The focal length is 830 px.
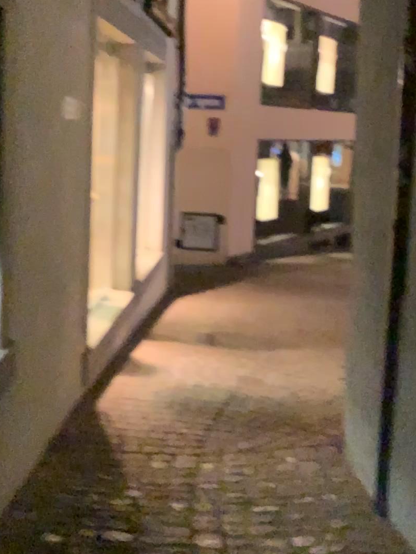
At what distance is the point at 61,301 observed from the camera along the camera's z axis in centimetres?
422

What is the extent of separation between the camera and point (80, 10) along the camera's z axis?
4375 mm

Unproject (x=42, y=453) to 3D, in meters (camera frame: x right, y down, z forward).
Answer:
(-0.74, 0.78, 3.78)

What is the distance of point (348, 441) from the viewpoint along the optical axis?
334 centimetres

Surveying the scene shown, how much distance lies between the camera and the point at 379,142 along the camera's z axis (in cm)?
314

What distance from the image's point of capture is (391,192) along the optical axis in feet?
9.99

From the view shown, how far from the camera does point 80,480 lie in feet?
11.4

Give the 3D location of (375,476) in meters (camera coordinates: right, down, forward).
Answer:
(0.64, 0.75, 3.23)

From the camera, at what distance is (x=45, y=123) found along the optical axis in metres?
3.62

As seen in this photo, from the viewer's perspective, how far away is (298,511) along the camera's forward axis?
3.26 m

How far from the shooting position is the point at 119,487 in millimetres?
3441
